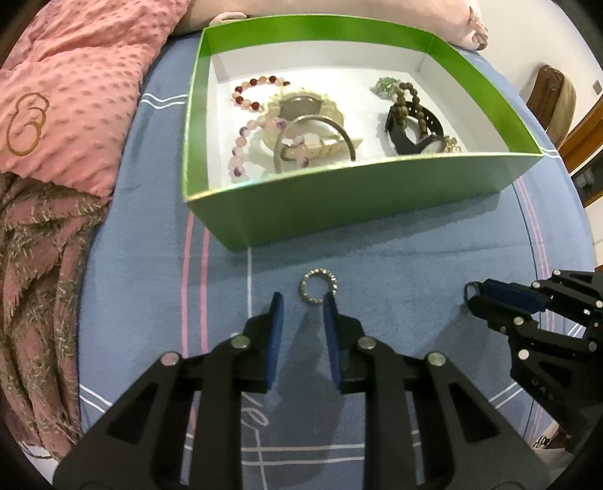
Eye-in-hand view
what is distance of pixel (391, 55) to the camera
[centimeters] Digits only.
20

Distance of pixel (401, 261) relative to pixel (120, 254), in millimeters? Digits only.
212

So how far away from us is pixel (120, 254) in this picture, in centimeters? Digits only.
14

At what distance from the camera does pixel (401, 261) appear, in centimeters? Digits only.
15

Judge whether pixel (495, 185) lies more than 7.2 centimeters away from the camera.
Yep.

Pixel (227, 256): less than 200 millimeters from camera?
Yep.

